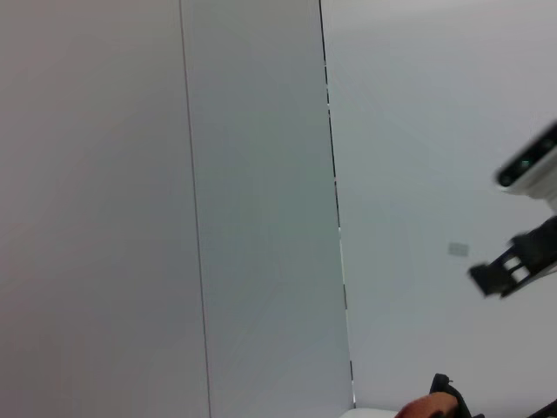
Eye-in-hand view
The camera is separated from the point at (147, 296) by 52.2 cm.
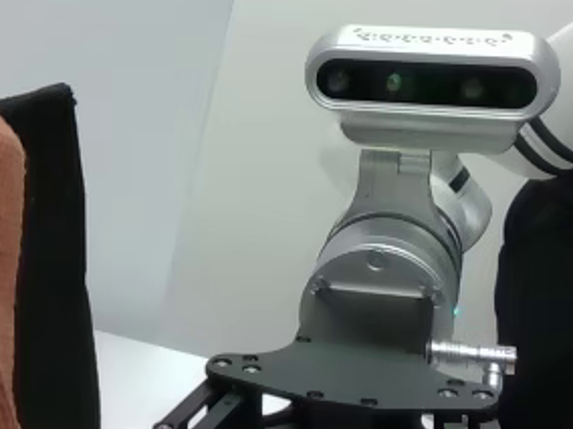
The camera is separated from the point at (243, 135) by 212.6 cm.
